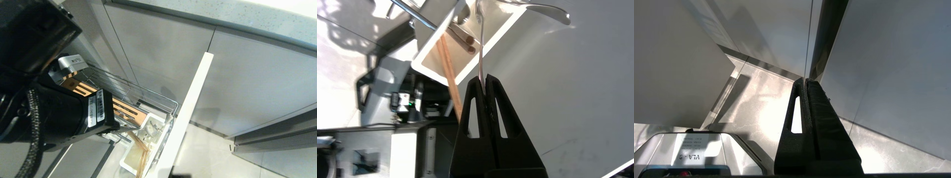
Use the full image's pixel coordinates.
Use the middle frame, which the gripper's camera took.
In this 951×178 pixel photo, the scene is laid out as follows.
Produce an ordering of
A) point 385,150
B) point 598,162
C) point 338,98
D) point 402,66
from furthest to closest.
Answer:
1. point 338,98
2. point 402,66
3. point 385,150
4. point 598,162

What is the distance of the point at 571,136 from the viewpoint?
0.165m

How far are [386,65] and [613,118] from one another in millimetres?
616

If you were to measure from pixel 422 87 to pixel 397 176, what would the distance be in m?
0.371

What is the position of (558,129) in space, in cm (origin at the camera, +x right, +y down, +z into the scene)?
(8.0, 4.0, 17.7)

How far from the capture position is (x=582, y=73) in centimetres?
18.1

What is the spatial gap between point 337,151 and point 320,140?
0.129 feet

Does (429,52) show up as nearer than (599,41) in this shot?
No

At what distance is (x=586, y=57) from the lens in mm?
185

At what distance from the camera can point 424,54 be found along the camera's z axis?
0.817ft

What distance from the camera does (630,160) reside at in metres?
0.129

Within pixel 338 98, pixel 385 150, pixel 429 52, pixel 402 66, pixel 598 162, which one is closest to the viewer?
pixel 598 162

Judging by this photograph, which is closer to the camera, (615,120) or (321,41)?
(615,120)

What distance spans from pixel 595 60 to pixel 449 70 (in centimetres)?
18.7

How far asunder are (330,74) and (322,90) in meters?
0.099

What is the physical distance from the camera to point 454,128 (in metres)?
0.438

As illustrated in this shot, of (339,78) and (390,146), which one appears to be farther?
(339,78)

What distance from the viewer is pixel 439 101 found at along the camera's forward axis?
0.774m

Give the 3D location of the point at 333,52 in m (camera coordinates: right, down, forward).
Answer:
(-0.612, -0.156, 0.753)

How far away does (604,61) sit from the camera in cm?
17.0

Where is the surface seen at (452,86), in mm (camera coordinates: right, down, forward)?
(-35, -5, 272)

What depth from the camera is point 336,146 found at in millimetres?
368

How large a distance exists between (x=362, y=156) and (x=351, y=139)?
4.5cm
